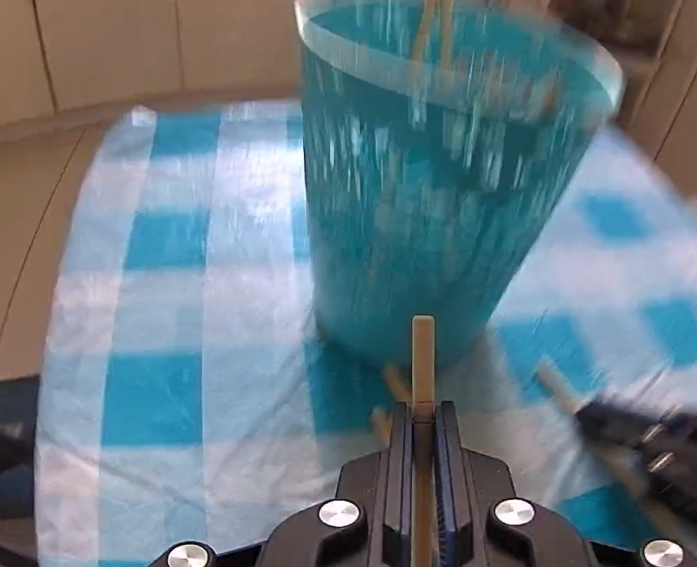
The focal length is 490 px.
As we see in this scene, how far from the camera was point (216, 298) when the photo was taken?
10.88 inches

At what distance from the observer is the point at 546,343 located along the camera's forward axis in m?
0.268

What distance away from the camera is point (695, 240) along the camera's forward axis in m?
0.331

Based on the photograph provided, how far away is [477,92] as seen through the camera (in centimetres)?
12.6

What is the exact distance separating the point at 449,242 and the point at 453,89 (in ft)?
0.204

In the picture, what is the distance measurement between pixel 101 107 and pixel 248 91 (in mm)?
400

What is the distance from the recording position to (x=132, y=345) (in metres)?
0.252

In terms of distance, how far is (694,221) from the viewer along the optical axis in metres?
0.346

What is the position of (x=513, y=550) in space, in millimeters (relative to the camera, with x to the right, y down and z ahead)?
(26, 44, 68)

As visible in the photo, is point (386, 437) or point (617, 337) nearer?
point (386, 437)

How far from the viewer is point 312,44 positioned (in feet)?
0.484

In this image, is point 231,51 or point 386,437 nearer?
point 386,437

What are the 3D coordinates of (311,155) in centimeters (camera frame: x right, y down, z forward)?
(-1.5, -5.1, 18.9)

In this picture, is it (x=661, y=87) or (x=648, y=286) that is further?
(x=661, y=87)

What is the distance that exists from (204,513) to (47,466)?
0.089m

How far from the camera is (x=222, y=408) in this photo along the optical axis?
23.3cm

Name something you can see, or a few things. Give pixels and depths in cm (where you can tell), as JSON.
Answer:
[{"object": "wooden chopstick", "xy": [420, 531]}, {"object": "blue-checked table", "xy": [166, 334], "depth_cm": 25.8}, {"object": "teal cut-out basket", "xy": [442, 192], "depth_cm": 15.7}]

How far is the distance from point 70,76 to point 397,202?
4.008ft
